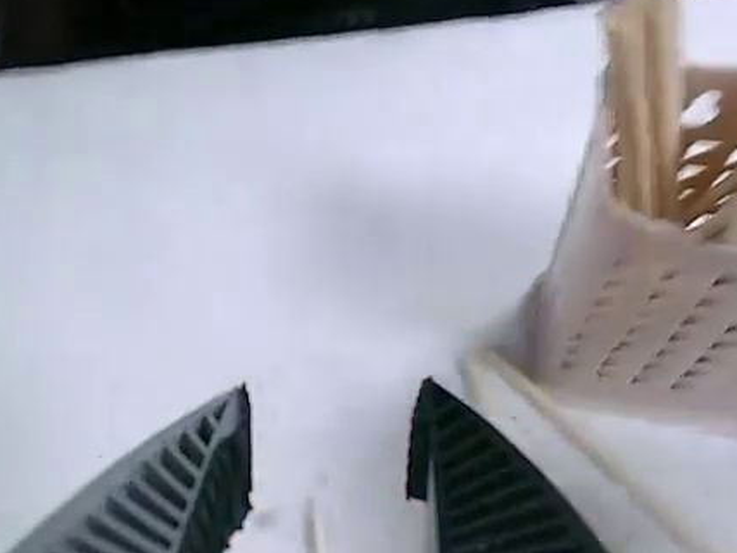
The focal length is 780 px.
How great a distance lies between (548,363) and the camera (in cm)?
35.0

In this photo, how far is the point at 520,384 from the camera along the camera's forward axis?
0.367 m

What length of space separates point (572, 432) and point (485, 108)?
0.173 metres

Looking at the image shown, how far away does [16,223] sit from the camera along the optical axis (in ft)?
1.255

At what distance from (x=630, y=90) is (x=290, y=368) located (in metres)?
0.188

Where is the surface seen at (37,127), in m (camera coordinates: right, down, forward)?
(-0.178, -0.081, 0.406)

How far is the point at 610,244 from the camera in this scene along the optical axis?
257mm

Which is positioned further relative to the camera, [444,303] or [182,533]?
[444,303]

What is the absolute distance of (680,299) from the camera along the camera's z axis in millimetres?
275

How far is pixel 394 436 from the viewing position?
13.93 inches

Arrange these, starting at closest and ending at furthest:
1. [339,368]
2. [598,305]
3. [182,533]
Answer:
[182,533]
[598,305]
[339,368]

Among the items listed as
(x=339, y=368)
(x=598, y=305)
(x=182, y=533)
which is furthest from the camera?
(x=339, y=368)

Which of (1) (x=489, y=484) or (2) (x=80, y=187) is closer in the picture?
(1) (x=489, y=484)

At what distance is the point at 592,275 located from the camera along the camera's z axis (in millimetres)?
276

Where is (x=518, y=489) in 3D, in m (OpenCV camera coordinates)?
(0.019, 0.028, 0.107)

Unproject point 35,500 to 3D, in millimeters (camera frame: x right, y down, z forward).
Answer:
(-145, 98, 333)

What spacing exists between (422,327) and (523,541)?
0.277 m

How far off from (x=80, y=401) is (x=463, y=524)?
0.289 metres

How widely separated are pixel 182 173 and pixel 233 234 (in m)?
0.045

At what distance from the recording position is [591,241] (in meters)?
0.267

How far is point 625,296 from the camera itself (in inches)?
11.00

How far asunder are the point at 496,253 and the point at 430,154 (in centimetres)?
6.3

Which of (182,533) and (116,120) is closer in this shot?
(182,533)
